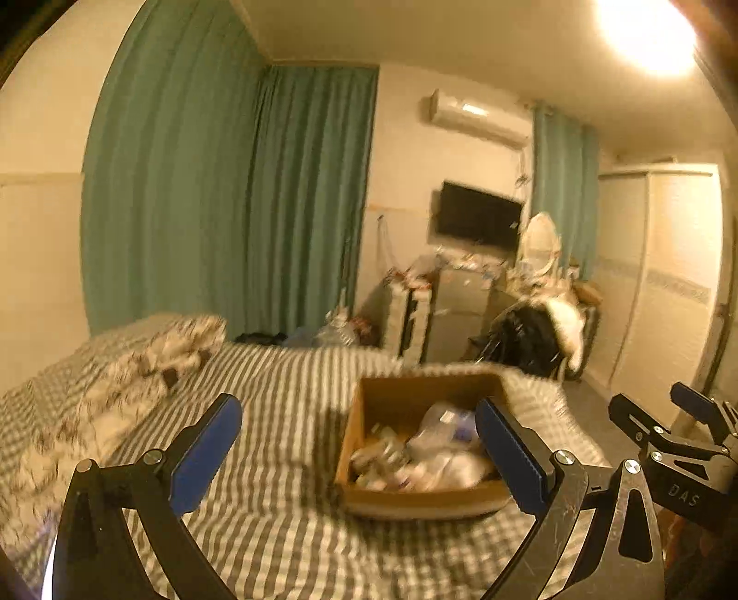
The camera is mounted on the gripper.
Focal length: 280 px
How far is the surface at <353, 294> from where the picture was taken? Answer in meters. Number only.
2.27
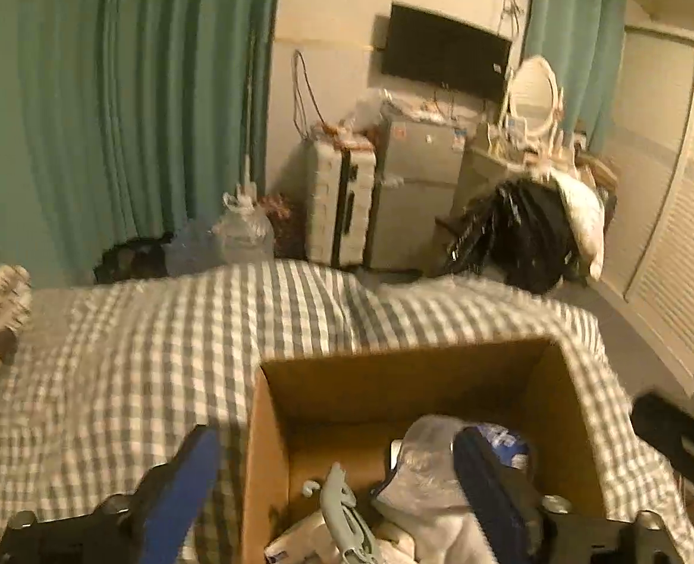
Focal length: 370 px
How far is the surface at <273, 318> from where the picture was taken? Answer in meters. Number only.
0.36
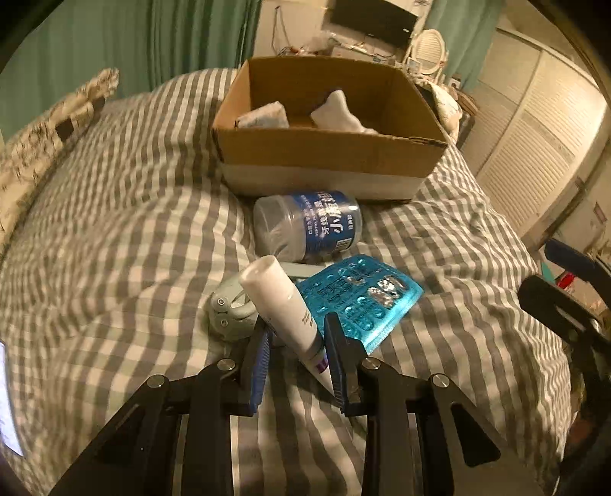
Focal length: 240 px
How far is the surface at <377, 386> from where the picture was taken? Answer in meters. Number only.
0.06
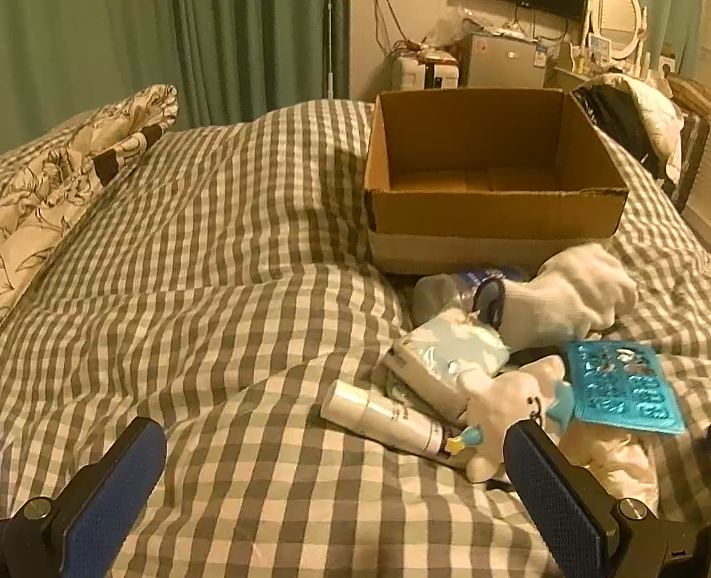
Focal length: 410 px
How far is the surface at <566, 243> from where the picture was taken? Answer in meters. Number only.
0.31
